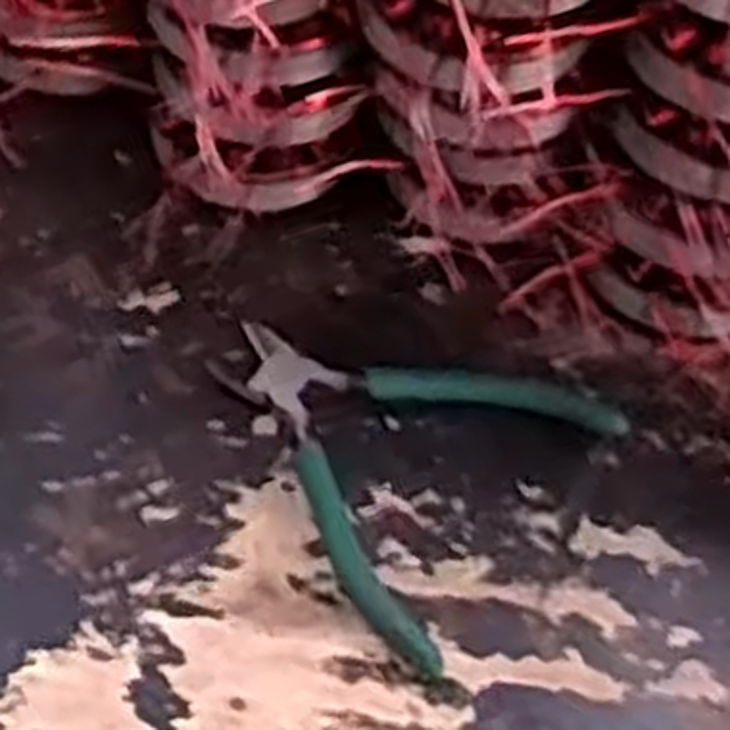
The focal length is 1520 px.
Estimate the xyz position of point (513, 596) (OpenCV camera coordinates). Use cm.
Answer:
(5.2, 8.2, 53.7)

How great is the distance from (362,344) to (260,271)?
2.09 inches

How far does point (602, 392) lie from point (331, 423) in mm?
106

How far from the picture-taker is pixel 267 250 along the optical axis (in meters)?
0.618

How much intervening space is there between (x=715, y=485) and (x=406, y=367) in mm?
123

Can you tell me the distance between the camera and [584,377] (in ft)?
1.941

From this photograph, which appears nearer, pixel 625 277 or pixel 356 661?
pixel 356 661

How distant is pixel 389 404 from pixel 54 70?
20.3cm

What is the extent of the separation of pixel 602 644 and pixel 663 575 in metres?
0.038

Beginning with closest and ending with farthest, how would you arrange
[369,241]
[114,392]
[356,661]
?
[356,661]
[114,392]
[369,241]

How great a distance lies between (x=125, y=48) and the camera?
0.613 m

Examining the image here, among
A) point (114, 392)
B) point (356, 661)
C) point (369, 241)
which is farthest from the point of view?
point (369, 241)

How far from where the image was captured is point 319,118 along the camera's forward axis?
0.591 m

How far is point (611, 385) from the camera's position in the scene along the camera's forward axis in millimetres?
587

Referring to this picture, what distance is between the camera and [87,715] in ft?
1.619

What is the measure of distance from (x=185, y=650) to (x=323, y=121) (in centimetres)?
21.2

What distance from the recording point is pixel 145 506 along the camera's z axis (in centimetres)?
54.4

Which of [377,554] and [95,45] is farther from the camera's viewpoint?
[95,45]

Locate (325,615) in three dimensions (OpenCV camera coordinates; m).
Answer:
(-0.014, 0.087, 0.524)

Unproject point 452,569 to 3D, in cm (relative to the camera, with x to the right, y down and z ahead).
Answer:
(3.1, 7.3, 54.1)

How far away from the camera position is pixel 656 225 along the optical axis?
0.566m

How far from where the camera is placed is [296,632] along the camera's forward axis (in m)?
0.519
